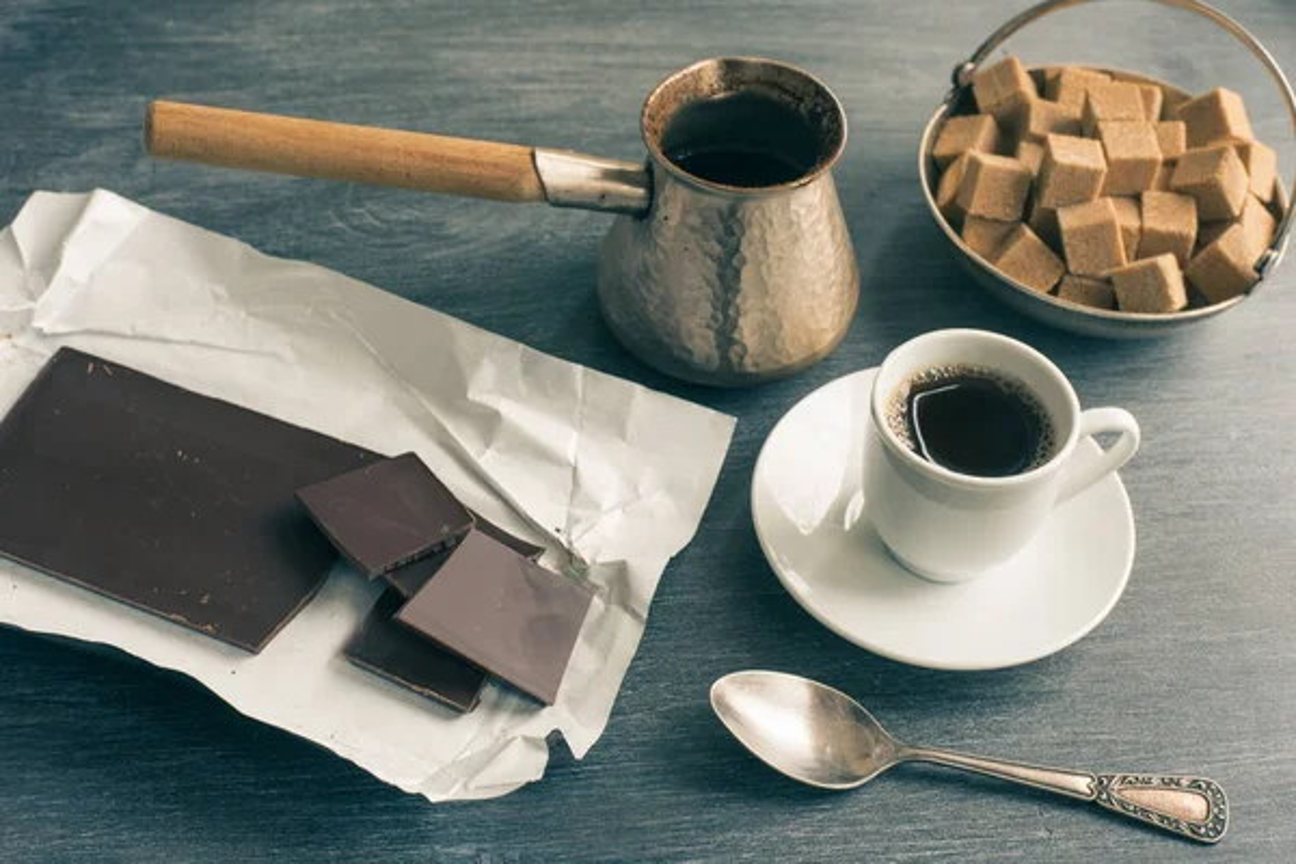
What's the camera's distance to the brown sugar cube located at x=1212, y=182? The camera is 0.584m from the brown sugar cube located at x=1212, y=182.
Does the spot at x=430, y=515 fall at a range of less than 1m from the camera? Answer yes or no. yes
